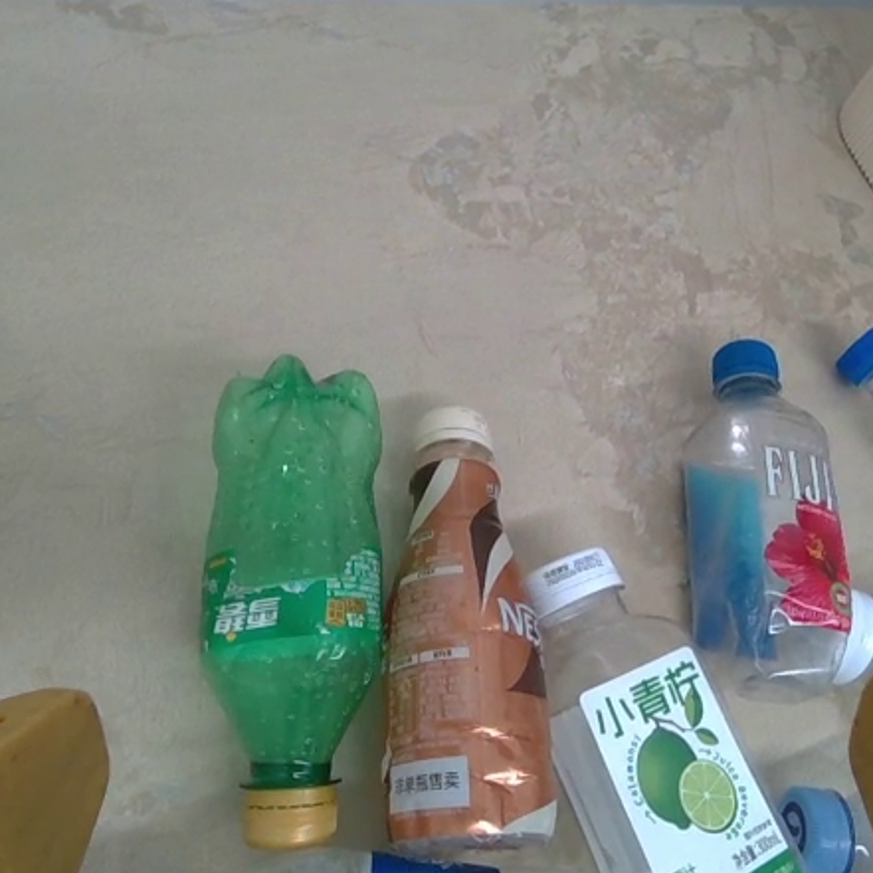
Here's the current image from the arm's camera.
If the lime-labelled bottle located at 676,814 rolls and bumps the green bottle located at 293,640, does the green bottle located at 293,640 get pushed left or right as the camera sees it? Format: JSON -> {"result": "left"}
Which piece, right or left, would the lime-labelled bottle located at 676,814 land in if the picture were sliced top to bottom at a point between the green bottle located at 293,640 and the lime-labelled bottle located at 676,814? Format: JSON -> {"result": "right"}
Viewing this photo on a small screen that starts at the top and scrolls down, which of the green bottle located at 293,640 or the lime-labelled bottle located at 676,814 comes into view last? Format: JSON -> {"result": "the lime-labelled bottle"}
